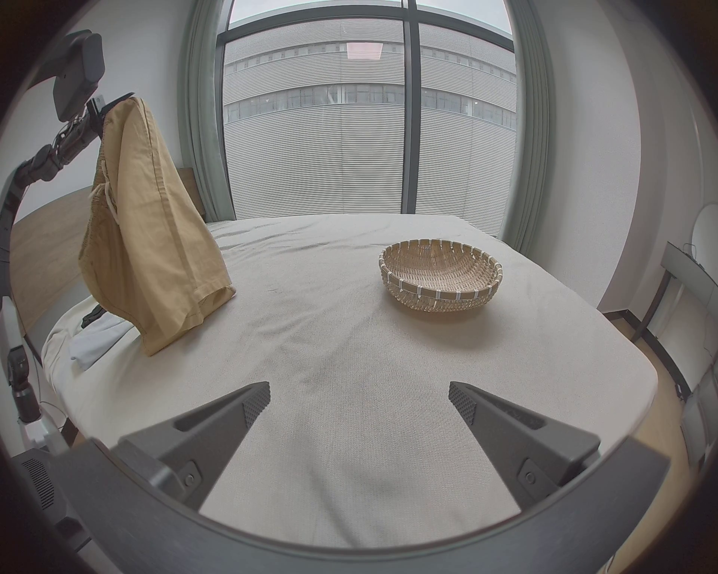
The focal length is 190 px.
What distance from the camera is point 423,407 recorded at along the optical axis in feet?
0.677

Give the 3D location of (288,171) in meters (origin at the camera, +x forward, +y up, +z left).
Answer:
(1.271, 0.879, 0.519)

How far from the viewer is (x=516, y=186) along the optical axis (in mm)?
1060

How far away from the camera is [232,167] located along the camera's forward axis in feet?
4.000

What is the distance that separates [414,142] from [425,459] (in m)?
1.499

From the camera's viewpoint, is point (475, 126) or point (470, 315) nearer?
point (470, 315)

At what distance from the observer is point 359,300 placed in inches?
16.08

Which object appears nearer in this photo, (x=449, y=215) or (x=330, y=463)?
(x=330, y=463)

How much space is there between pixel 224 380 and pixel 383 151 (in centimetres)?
154.6

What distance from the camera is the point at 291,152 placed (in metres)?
1.205

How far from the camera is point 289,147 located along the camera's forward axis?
3.887 feet

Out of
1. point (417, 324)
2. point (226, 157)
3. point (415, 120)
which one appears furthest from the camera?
point (226, 157)

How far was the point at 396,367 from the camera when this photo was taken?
0.857 feet

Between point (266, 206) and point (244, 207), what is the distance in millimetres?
205

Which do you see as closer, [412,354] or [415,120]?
[412,354]

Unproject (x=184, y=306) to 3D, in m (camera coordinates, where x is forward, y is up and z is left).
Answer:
(0.294, -0.035, 0.332)

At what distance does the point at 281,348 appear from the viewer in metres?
0.299

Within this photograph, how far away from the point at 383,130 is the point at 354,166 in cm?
34.1

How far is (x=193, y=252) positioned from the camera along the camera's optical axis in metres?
0.322

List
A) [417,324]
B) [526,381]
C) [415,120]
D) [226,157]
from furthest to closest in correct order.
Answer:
[226,157]
[415,120]
[417,324]
[526,381]

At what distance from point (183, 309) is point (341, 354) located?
31.0cm

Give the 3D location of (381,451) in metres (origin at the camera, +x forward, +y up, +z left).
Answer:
(0.165, -0.171, -0.025)

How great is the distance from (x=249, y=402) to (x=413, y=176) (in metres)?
1.458
